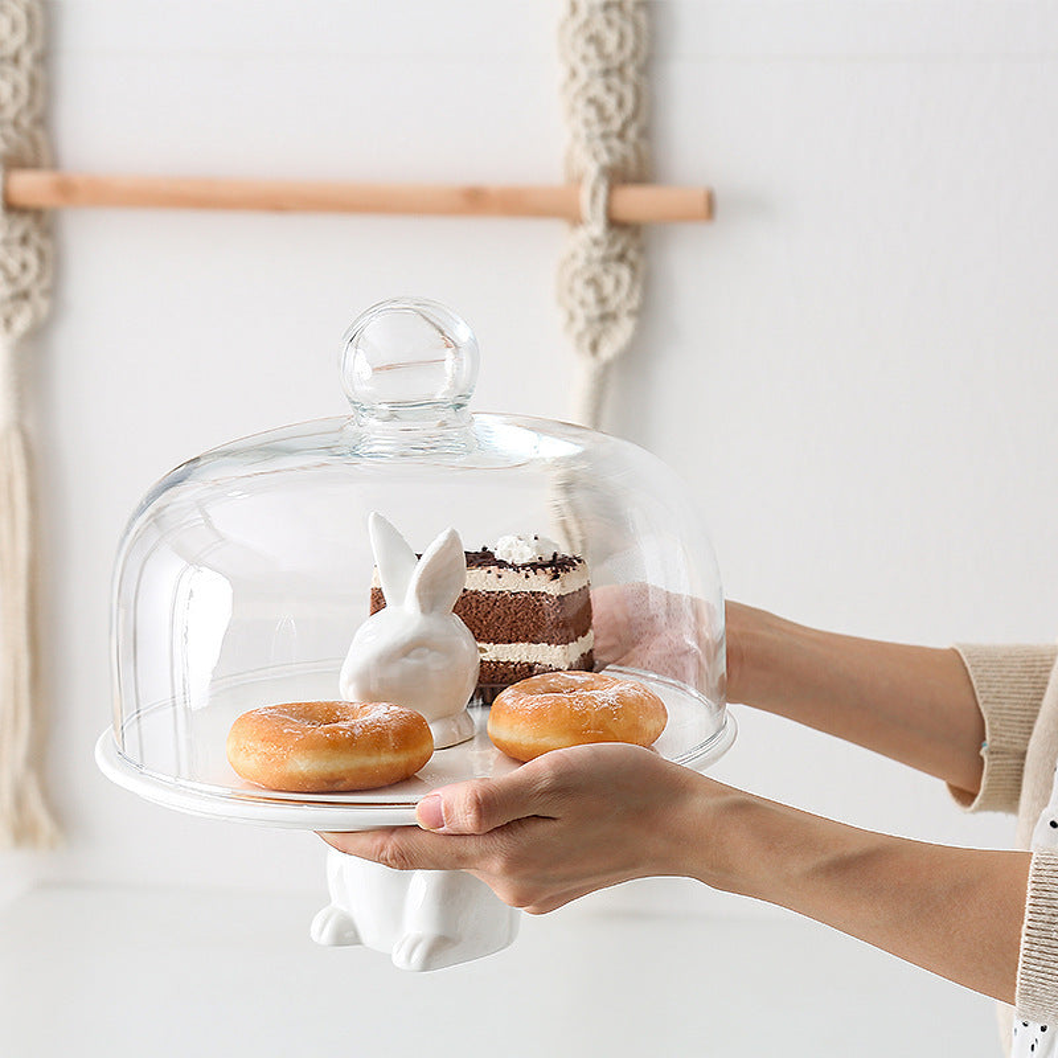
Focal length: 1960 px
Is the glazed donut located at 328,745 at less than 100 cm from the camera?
yes
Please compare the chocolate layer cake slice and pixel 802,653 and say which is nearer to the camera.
chocolate layer cake slice
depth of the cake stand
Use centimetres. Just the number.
87.8
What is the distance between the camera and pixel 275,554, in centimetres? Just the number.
87.5
